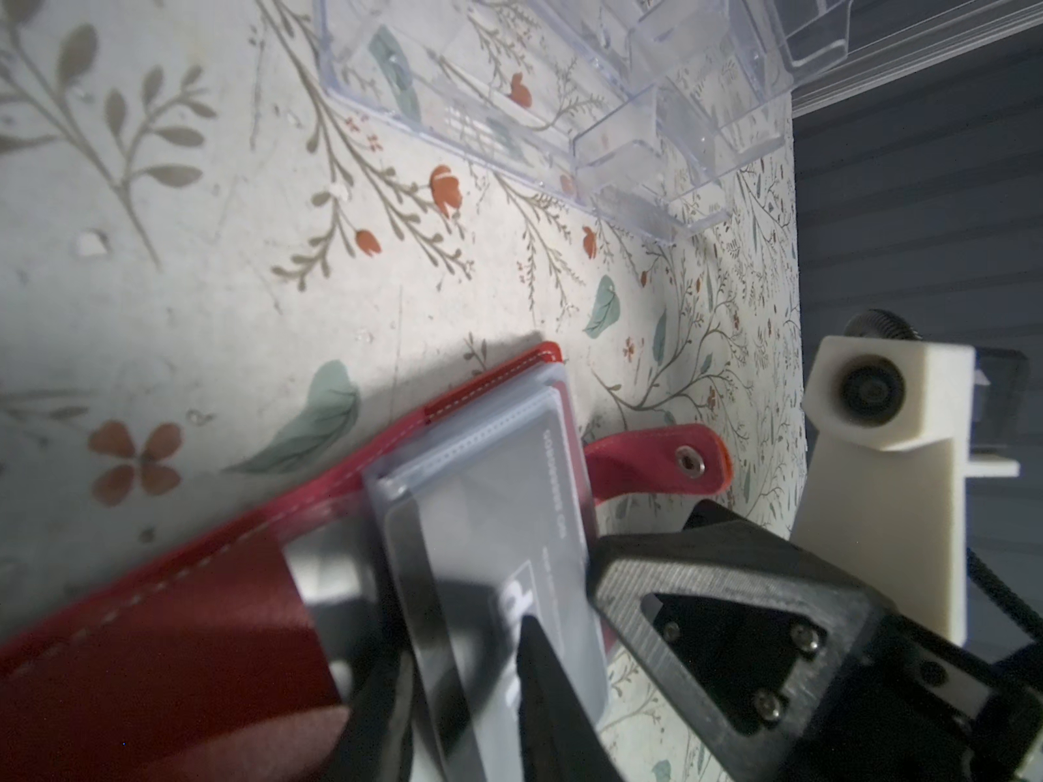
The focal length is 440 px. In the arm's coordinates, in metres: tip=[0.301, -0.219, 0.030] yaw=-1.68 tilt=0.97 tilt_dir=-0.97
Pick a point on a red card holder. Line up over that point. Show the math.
Red card holder: pixel (224, 647)
Going straight down, the gripper lands at: (465, 639)
Error right in the picture ≈ -0.046 m
Error up in the picture ≈ 0.011 m
Picture right, in the arm's axes = (cos(yaw), sin(yaw)) = (cos(-1.68), sin(-1.68)) = (-0.109, -0.994)
Picture up, in the arm's axes = (-sin(yaw), cos(yaw)) = (0.994, -0.109)
Move = error right × picture right + error up × picture up = -0.046 × (-0.109, -0.994) + 0.011 × (0.994, -0.109) = (0.016, 0.045) m
Goal = tip + move = (0.301, -0.219) + (0.016, 0.045) = (0.317, -0.174) m
Distance to move = √(0.016² + 0.045²) = 0.048 m
Lined up already (within 0.02 m)? 0.048 ≥ 0.02, so no
